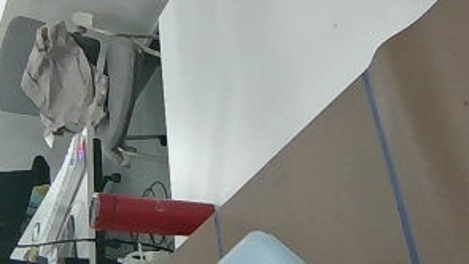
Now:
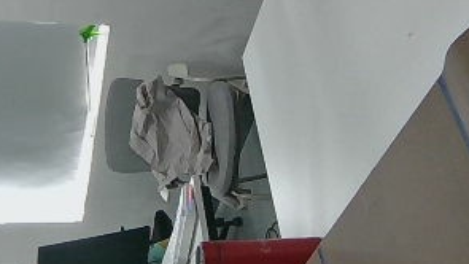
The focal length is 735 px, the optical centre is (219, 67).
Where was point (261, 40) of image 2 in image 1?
[181, 4]
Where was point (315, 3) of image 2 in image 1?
out of view
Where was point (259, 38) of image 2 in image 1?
[180, 3]
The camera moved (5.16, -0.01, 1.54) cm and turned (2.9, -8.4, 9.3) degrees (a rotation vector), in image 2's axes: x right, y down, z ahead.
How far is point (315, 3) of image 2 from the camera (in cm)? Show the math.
Same point in image 1: out of view, so can't triangulate
Depth ≈ 137.5 cm
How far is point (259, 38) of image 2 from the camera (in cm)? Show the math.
Same point in image 1: (180, 3)
Lens distortion: small
Without the rotation = (180, 3) rotated by (-2.9, 8.4, -9.3) degrees = (281, 39)
Parallax in x = 281 − 259 = 22 px
Pixels from centre = 281 − 219 = 62 px
Depth = (focal length × move right − pixels from centre × move ahead) / parallax = (735 × 5.16 − 62 × 1.54) / 22 = (3792.6 − 95.48) / 22 = 3697.12 / 22 = 168.1 cm
